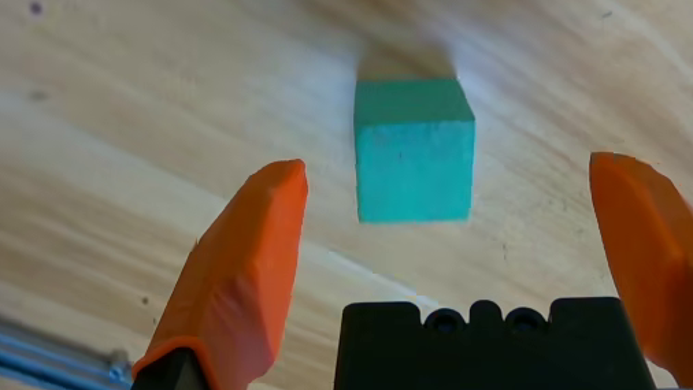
- Teleop here, how wide is the green cube at 414,125 so I can set the jaws?
A) 3.9 centimeters
B) 2.3 centimeters
- A) 3.9 centimeters
